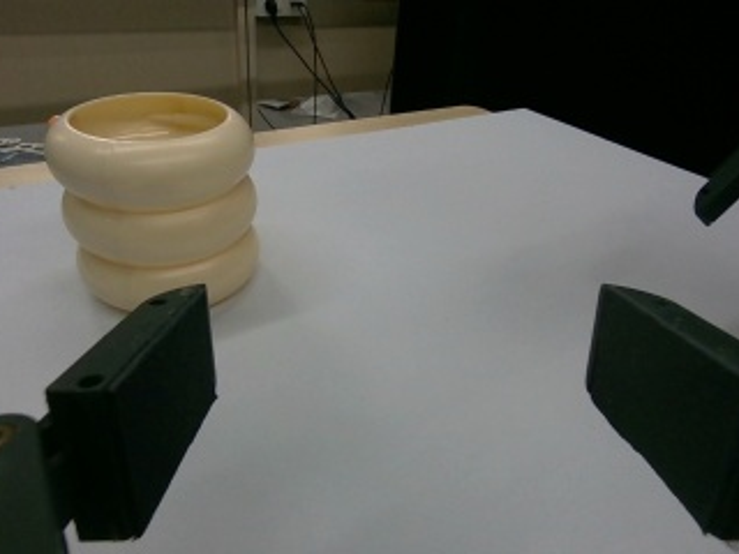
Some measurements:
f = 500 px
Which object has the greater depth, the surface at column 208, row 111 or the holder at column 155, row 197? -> The surface at column 208, row 111.
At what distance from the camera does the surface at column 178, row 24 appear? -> 145.4 centimeters.
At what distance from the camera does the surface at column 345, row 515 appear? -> 18.9 centimeters.
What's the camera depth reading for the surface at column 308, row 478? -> 20.0 centimeters.
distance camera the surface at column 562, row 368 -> 26.9 centimeters.
